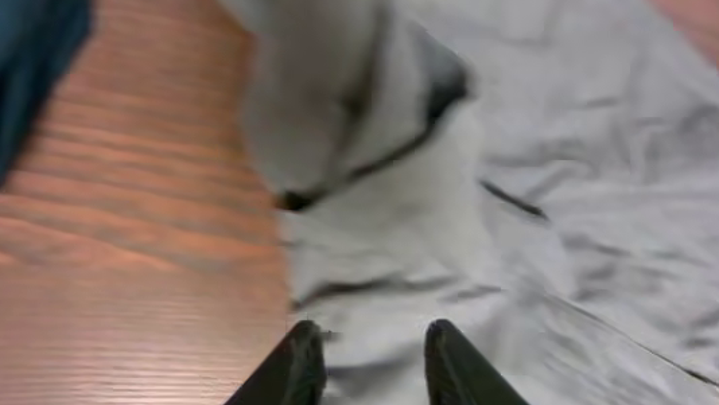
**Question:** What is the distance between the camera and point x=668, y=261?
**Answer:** 32.6 cm

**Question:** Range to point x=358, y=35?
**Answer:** 26.3 cm

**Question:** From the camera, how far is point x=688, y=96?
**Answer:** 35.4 cm

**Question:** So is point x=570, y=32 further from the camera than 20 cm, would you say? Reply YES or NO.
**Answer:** YES

